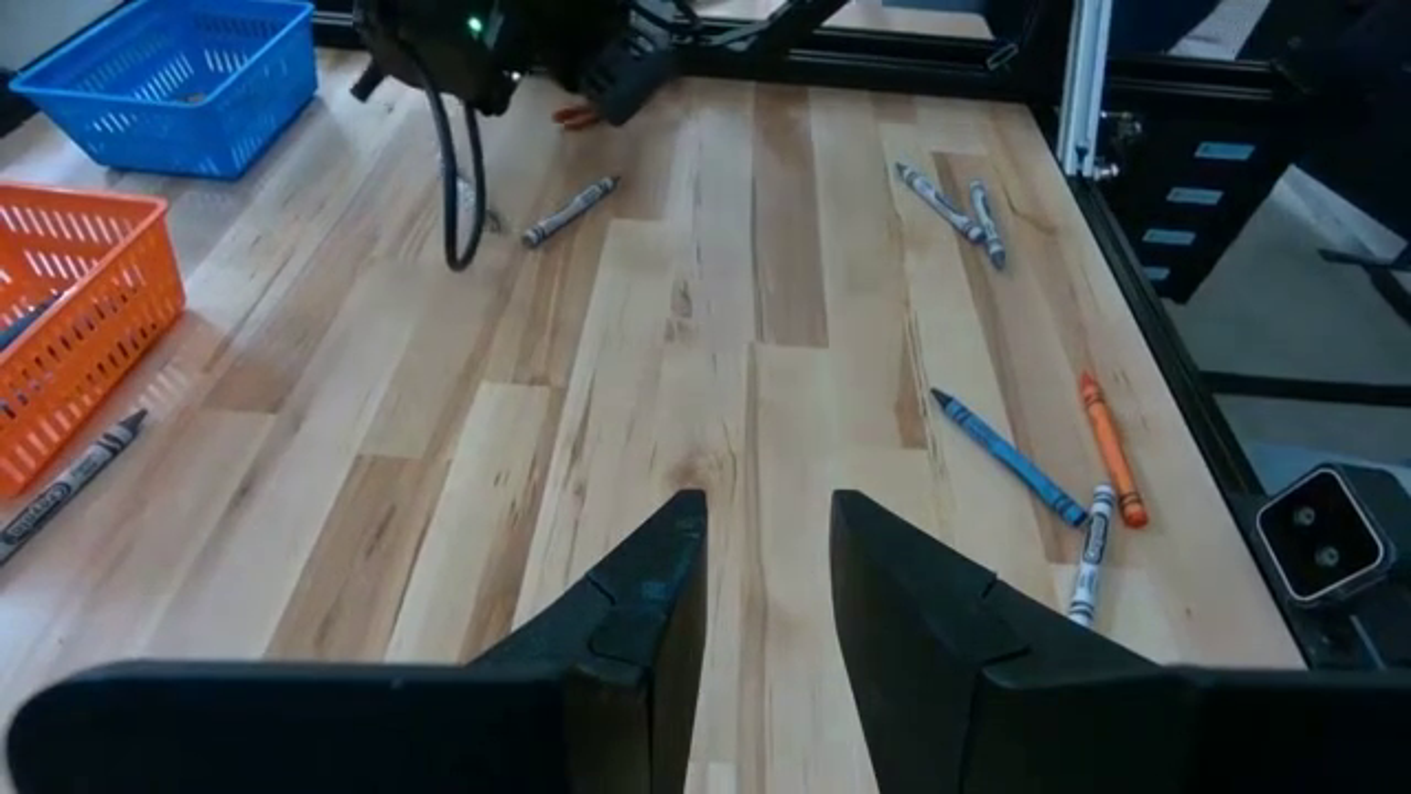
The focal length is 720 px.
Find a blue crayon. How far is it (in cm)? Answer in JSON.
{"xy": [1061, 503], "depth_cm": 32.1}
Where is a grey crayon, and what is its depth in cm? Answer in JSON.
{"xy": [605, 186], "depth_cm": 46.3}
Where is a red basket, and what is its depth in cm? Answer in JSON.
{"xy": [84, 245], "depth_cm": 36.0}
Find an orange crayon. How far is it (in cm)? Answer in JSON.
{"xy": [1099, 417], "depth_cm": 35.6}
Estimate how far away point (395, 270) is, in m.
0.407
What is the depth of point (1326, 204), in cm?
216.4
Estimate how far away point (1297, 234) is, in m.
2.101
